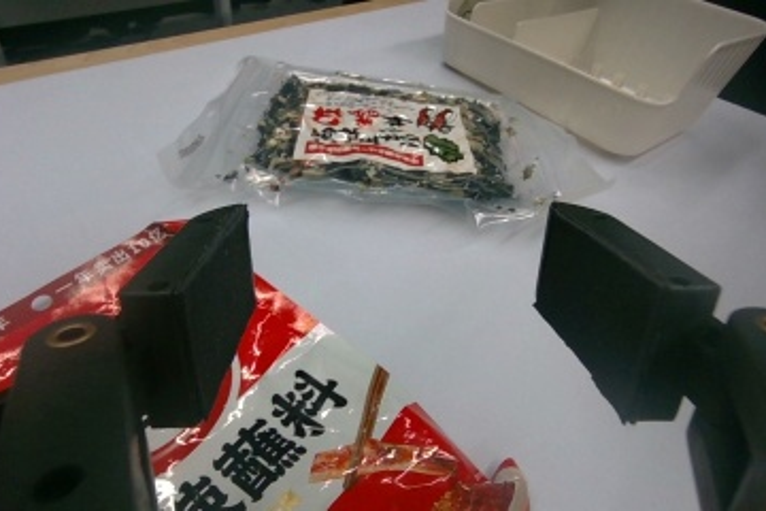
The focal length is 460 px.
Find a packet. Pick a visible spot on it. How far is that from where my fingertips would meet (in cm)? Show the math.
Where the fingertips would meet: pixel (388, 235), depth: about 10.8 cm
Packet: pixel (373, 139), depth: about 31.3 cm
Forward = object depth - fingertip depth = 31.3 - 10.8 = 20.5 cm
Right of the fingertips: about -0.1 cm
Down from the fingertips: about -7.4 cm
Distance = sqrt(forward^2 + right^2 + down^2) = sqrt(20.5^2 + (-0.1)^2 + (-7.4)^2) = 21.8 cm
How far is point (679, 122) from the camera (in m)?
0.371
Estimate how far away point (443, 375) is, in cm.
21.1
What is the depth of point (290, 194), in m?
0.286
